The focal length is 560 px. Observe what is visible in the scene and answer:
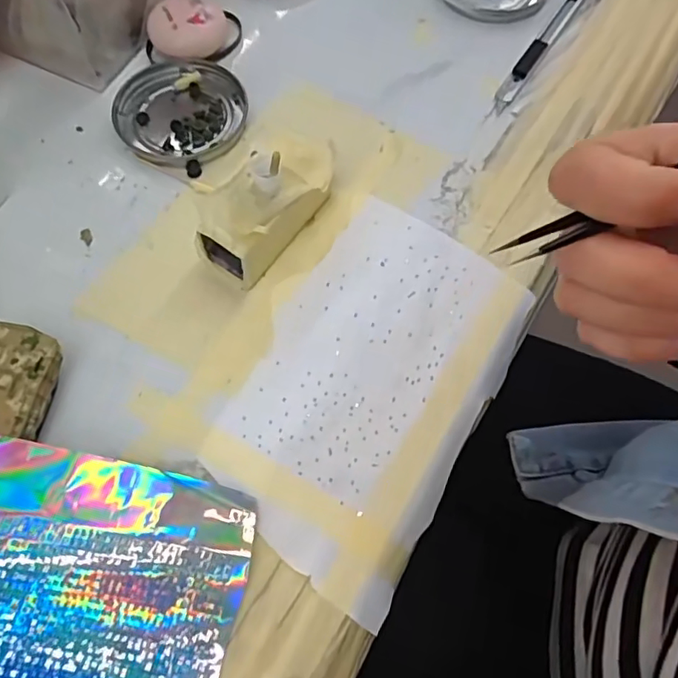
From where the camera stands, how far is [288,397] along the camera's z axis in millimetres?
272

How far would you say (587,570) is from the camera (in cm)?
34.2

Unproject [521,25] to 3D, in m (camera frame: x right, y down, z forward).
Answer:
(0.123, -0.214, 0.391)

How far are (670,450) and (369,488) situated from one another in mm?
161

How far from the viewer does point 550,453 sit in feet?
1.453

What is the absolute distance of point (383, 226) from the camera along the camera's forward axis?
31.6 centimetres

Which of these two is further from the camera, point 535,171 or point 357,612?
point 535,171

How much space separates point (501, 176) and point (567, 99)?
7.2 centimetres

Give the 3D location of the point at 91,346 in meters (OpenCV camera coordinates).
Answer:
(-0.125, 0.004, 0.276)

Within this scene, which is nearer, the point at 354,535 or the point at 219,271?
the point at 354,535

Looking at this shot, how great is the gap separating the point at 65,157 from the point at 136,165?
0.145ft

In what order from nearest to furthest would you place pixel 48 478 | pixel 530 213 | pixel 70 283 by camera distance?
pixel 48 478
pixel 70 283
pixel 530 213

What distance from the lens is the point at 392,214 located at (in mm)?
319

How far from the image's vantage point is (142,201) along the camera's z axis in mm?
314

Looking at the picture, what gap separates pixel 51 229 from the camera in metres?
0.302

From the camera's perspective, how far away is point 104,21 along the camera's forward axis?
33.5 cm

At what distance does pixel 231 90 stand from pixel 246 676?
1.045ft

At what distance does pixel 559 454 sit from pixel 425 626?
16.3 centimetres

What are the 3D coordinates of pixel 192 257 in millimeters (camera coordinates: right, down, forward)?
(-80, -44, 299)

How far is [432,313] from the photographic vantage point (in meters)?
0.293

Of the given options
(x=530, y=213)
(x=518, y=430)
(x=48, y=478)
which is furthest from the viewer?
(x=518, y=430)

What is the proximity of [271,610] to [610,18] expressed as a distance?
1.376ft

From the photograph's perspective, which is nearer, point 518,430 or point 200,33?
point 200,33
